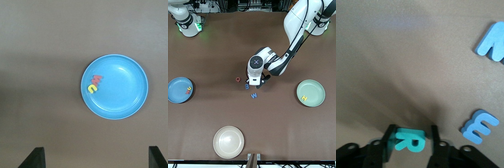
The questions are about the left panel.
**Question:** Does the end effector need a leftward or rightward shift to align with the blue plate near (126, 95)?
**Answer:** right

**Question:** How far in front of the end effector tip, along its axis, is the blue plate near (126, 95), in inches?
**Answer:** approx. 14.8 inches

